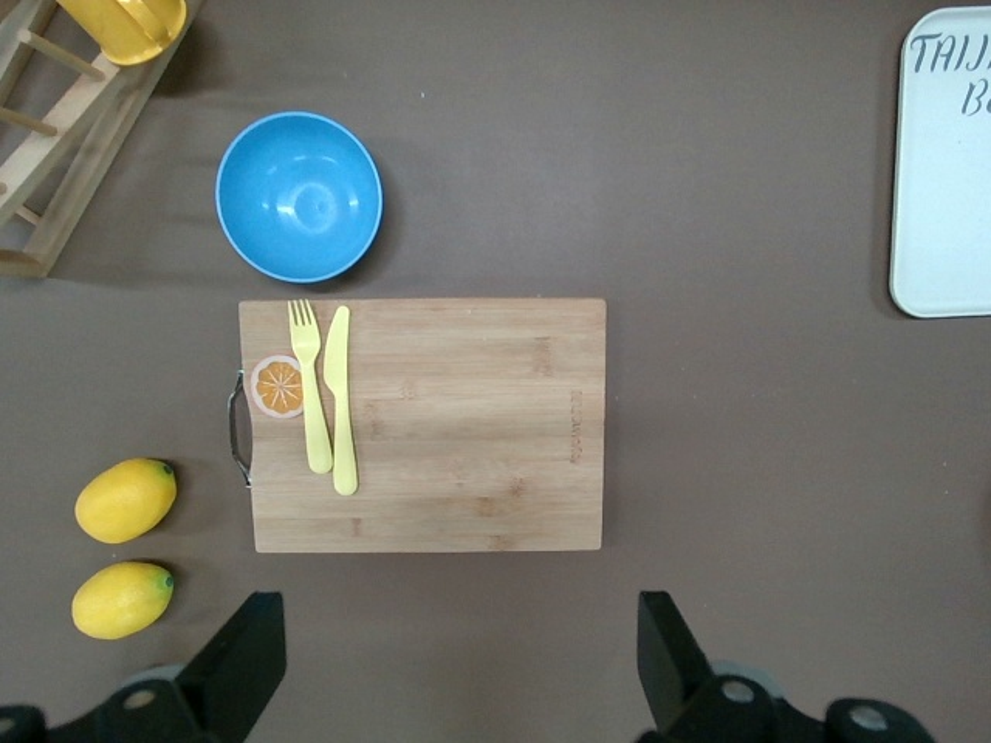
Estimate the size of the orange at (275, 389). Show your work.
Actual size: about 5.7 cm
Opposite edges: (275, 355), (275, 417)
Size in the image = 417 - 355 = 62 px
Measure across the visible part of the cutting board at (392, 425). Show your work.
Actual size: about 32.4 cm
Opposite edges: (251, 425), (603, 425)
Size in the image = 603 - 251 = 352 px
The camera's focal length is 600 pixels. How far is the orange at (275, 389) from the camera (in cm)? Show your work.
Distance from the camera = focal length * actual size / size in the image = 600 * 5.7 / 62 = 55.2 cm
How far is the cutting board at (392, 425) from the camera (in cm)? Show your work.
Distance from the camera = focal length * actual size / size in the image = 600 * 32.4 / 352 = 55.2 cm
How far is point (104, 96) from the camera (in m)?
0.477
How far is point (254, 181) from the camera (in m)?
0.506
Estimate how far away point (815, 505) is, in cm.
58.4
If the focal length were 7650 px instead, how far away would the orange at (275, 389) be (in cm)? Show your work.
Distance from the camera = focal length * actual size / size in the image = 7650 * 5.7 / 62 = 703.3 cm
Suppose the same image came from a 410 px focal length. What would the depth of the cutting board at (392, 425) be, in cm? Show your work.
Distance from the camera = focal length * actual size / size in the image = 410 * 32.4 / 352 = 37.7 cm
